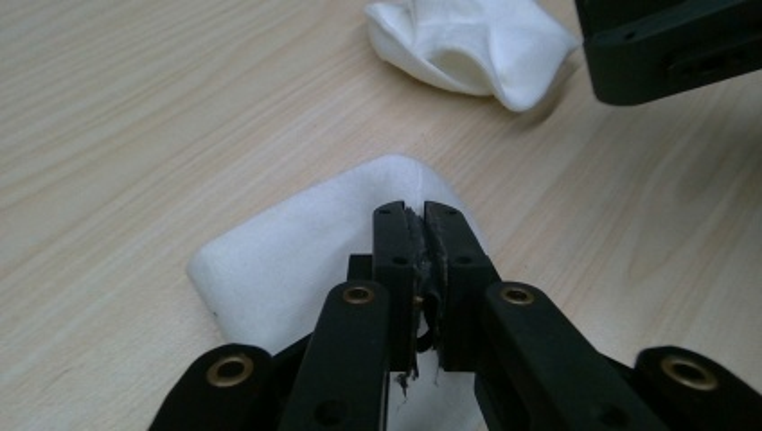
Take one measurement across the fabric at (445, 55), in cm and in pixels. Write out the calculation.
Physical span ≈ 8.9 cm
Edges: (378, 55), (567, 55)
Span in pixels = 567 − 378 = 189 px
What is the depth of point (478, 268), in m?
0.08
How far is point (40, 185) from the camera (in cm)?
15.1
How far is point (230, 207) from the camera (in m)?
0.15
